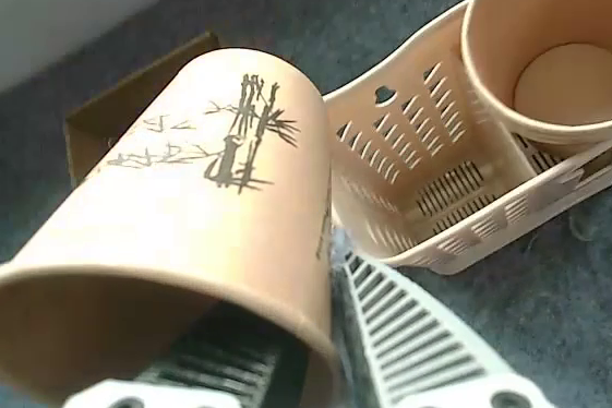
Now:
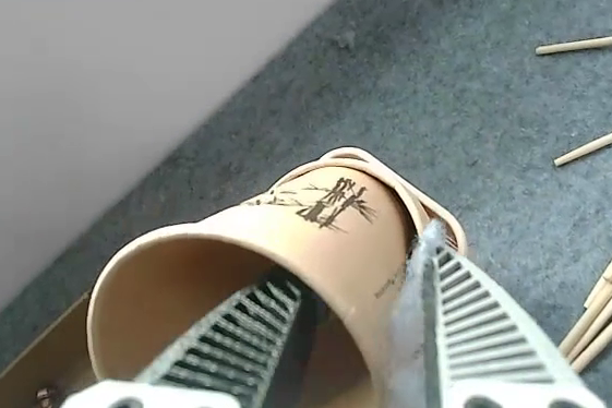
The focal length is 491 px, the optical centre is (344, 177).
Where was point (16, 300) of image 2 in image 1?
[115, 25]
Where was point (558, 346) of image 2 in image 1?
out of view
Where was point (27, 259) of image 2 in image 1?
out of view
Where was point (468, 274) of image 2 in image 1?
on the gripper
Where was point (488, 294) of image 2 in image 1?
on the gripper
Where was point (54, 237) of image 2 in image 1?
out of view
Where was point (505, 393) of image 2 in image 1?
on the gripper
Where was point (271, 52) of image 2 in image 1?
out of view
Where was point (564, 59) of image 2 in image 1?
out of view
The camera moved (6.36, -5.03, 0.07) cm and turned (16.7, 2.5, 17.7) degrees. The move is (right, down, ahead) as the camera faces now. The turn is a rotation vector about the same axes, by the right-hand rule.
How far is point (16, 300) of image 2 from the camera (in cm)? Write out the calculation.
Same point in image 1: (115, 25)
Lens distortion: small
Corrected for the turn = (115, 25) rotated by (-16.7, -2.5, -17.7) degrees = (81, 248)
Parallax in x = 81 - 16 = 65 px
Pixels from centre = 81 - 344 = -263 px
Depth = (focal length · move right - pixels from centre · move ahead) / parallax = (491 · 6.36 - (-263) · 0.07) / 65 = (3122.76 - (-18.41)) / 65 = 3141.17 / 65 = 48.3 cm
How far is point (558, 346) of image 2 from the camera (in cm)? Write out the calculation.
Same point in image 1: out of view, so can't triangulate
Depth ≈ 28.8 cm
